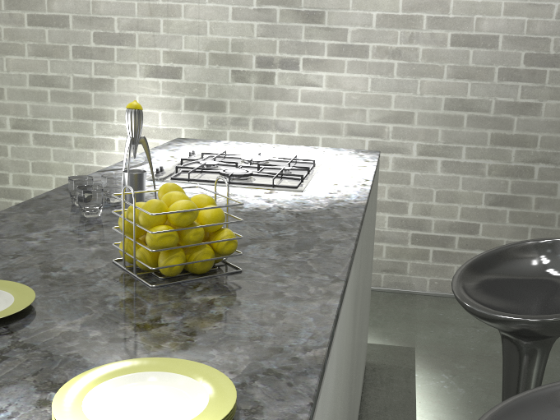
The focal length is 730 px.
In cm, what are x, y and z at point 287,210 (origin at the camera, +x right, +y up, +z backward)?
(2, 0, -198)

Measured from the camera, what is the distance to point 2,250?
1548 mm

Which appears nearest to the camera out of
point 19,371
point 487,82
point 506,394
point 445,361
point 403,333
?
point 19,371

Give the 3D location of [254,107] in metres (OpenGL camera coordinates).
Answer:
(-0.15, 0.59, -4.19)

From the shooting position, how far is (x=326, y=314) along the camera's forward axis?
125 centimetres

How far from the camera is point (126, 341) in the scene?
1.12 m

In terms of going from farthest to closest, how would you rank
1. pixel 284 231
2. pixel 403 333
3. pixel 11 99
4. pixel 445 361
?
pixel 11 99, pixel 403 333, pixel 445 361, pixel 284 231

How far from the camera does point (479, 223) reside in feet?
13.5

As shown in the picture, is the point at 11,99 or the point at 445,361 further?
the point at 11,99

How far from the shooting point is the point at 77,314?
1.22 meters

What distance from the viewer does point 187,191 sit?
2179mm

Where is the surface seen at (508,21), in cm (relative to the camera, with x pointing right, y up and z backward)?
(122, 101, -384)

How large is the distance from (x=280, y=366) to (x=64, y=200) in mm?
1144

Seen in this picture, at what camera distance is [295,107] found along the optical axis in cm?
415

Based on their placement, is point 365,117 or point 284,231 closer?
point 284,231

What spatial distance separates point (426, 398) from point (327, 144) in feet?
5.46

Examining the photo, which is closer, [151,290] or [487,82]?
[151,290]

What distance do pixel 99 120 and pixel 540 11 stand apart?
2.57m

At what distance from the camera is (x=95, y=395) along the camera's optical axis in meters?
0.91

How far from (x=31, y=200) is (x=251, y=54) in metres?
2.35

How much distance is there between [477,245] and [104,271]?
3.08 meters

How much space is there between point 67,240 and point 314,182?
0.95m

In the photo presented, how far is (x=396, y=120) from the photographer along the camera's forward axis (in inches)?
160
